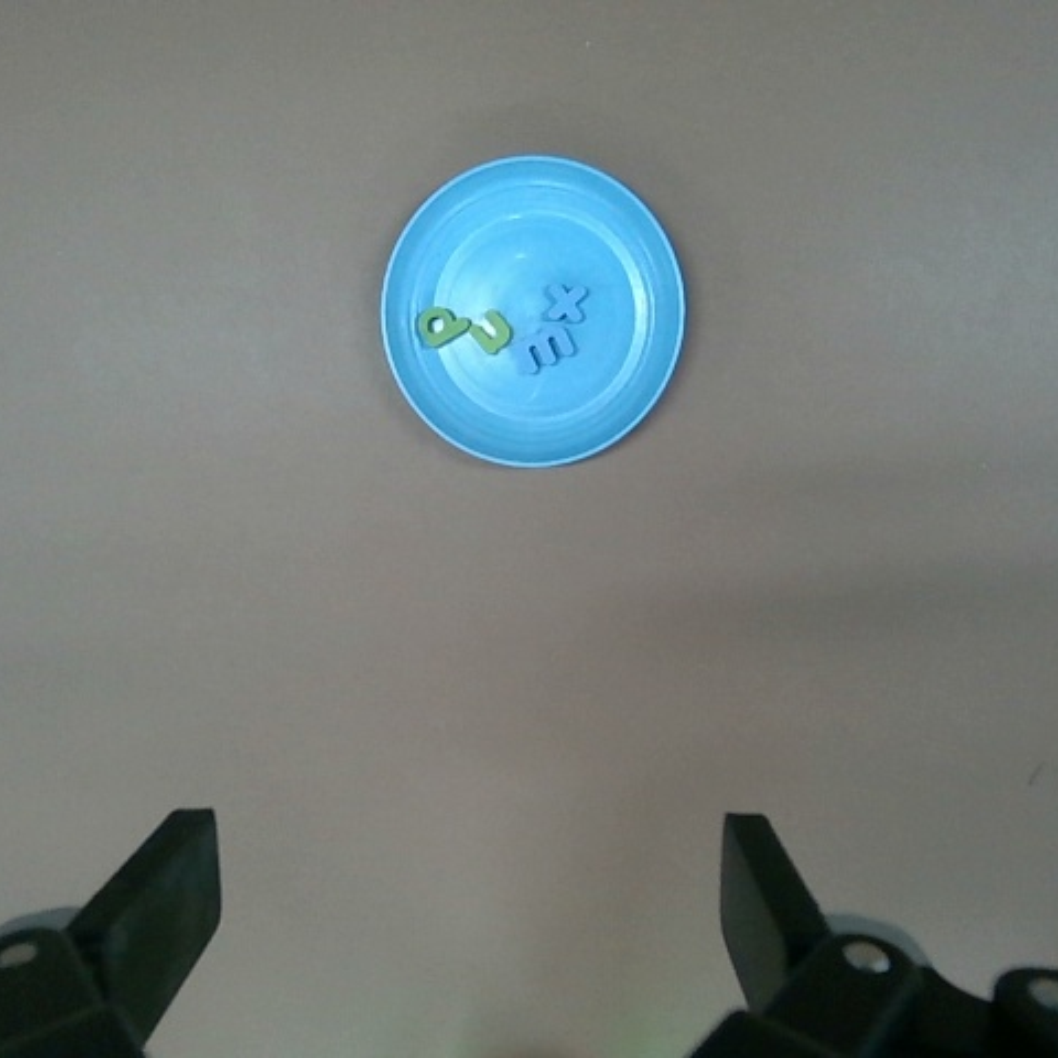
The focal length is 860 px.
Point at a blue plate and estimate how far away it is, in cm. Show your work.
Position in the image: (532, 285)
Edges: (533, 157), (533, 466)
Span in the image = 466 − 157 = 309 px
Actual span ≈ 19.9 cm
Distance = focal length × actual span ÷ span in the image = 860 × 19.9 ÷ 309 = 55.4 cm
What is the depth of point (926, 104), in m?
0.548
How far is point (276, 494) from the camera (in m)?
0.615
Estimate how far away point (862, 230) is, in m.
0.563
